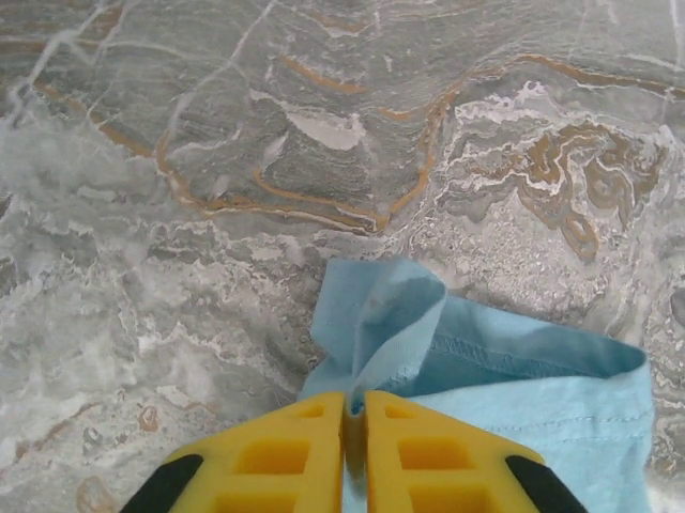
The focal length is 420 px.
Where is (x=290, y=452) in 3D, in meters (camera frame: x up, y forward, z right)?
(-0.033, 0.070, -0.010)

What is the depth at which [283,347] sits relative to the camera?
0.149 m

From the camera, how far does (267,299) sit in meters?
0.149

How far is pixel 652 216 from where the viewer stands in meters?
0.151

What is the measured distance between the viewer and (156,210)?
0.485 ft

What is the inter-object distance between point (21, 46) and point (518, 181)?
0.183 meters

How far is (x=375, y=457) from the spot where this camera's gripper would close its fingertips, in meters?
0.030

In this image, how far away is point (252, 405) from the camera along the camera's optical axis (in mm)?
148

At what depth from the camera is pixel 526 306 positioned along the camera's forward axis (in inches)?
5.90

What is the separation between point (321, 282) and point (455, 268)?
0.157ft

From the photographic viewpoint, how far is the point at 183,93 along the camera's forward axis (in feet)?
0.486

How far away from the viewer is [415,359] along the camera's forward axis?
12.3cm

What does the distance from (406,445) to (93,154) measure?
0.144m

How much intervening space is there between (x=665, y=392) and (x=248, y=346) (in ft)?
0.496

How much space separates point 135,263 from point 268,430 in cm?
10.1

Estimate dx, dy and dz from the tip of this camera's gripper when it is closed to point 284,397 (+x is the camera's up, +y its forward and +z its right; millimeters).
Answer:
(-15, 56, -24)

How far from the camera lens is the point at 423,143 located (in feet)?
0.490

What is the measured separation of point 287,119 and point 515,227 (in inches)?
3.54

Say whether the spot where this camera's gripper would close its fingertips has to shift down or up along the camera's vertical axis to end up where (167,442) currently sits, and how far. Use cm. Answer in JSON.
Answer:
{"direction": "down", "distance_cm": 3.1}

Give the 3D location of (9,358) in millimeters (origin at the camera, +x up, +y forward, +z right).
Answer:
(-36, 147, -120)

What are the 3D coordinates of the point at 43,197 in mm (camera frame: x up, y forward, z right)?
(21, 147, -108)

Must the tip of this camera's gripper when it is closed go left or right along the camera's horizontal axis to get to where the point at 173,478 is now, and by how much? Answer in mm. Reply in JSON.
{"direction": "left", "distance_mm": 26}
